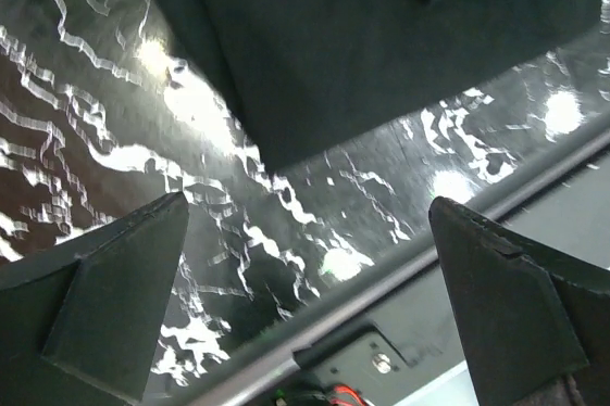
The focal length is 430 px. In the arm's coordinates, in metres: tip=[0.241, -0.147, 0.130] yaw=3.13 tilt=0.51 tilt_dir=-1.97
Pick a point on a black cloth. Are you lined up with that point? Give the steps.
Black cloth: pixel (336, 9)
Going straight down, the gripper lands at: (271, 110)
Gap right in the picture ≈ 0.038 m
Gap up in the picture ≈ 0.058 m
Picture right, in the arm's axes = (cos(yaw), sin(yaw)) = (cos(3.13), sin(3.13)) = (-1.000, 0.012)
Picture up, in the arm's axes = (-sin(yaw), cos(yaw)) = (-0.012, -1.000)
Move = gap right × picture right + gap up × picture up = 0.038 × (-1.000, 0.012) + 0.058 × (-0.012, -1.000) = (-0.039, -0.058) m
Goal = tip + move = (0.241, -0.147) + (-0.039, -0.058) = (0.202, -0.205) m
Distance to move = √((-0.039)² + (-0.058)²) = 0.070 m
Lined up (within 0.02 m)? 0.070 ≥ 0.02, so no
